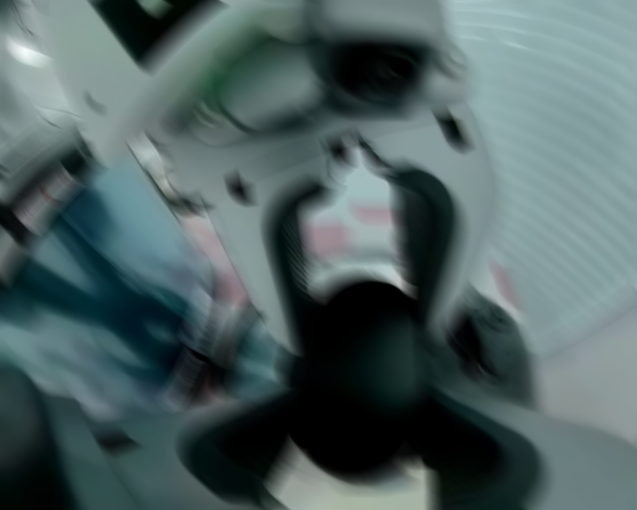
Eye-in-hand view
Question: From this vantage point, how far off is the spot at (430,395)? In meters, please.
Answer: 0.06 m

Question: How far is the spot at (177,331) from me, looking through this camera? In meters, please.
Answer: 0.14 m

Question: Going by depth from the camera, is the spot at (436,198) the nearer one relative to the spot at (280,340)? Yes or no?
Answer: yes

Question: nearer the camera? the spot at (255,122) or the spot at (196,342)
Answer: the spot at (255,122)

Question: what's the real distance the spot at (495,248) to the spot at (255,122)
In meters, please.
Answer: 0.29 m

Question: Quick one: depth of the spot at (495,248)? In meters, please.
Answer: 0.22 m

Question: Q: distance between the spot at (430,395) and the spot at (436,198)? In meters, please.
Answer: 0.08 m

